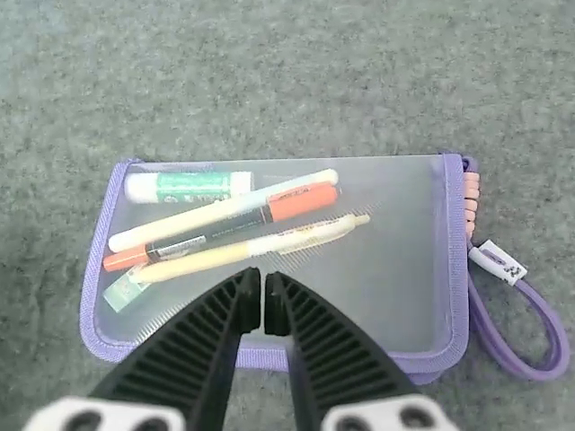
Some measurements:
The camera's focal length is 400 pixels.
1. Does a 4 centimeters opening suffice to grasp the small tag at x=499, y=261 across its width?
Yes.
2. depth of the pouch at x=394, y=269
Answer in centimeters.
The pouch at x=394, y=269 sits about 24.5 centimeters away.
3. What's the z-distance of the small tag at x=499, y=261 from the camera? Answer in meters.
It's 0.238 meters away.
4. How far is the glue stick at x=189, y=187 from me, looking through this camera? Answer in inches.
I'd estimate 10.0 inches.
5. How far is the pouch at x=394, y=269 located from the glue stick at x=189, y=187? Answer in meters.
That's roughly 0.136 meters.
